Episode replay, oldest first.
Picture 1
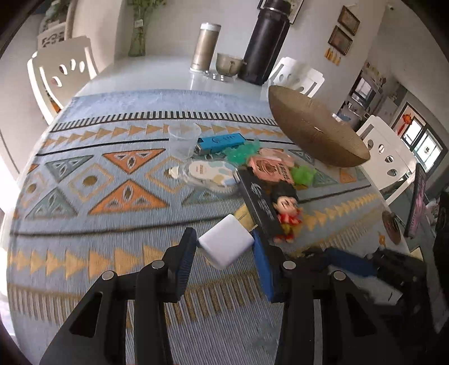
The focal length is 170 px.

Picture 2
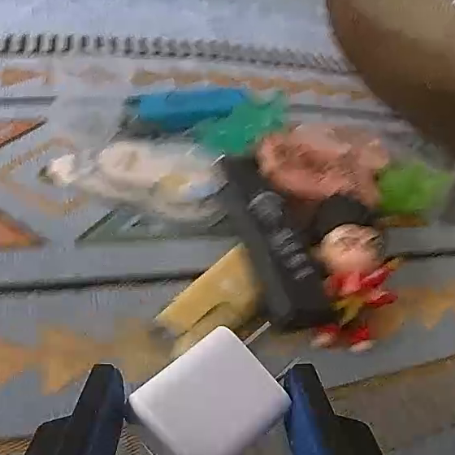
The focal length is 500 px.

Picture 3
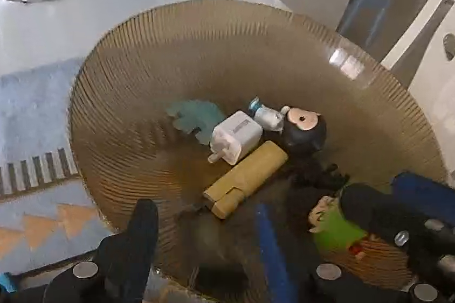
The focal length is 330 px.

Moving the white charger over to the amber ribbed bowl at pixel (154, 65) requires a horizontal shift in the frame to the left.
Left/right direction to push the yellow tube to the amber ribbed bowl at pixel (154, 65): left.
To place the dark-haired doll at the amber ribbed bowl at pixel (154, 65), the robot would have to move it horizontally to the left in the image.
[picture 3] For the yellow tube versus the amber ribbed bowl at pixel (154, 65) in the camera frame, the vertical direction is down.
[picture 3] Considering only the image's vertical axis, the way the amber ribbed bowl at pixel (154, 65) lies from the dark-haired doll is up.
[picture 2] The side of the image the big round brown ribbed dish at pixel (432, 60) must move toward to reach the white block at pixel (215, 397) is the left.
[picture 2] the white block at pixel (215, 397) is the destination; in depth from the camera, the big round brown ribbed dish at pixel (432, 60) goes closer
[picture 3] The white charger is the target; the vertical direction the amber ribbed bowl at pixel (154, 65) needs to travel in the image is down.
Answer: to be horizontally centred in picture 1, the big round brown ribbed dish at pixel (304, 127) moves left.
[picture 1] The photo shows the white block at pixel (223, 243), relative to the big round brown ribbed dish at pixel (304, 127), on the left.
